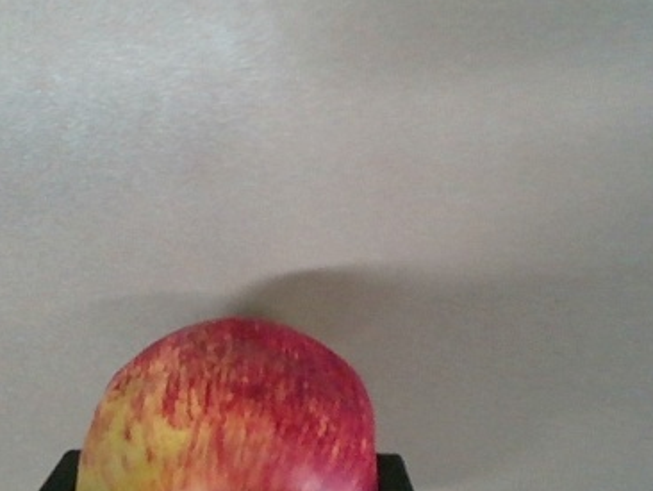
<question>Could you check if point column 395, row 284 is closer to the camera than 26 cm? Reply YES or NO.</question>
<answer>YES</answer>
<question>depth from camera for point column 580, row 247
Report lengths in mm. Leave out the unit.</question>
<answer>186</answer>
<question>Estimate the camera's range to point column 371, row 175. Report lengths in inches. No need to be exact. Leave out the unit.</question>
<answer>7</answer>
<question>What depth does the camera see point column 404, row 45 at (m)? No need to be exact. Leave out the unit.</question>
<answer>0.18</answer>
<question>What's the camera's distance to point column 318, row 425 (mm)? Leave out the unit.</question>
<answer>135</answer>
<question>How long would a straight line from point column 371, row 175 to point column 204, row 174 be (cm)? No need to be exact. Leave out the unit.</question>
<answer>5</answer>
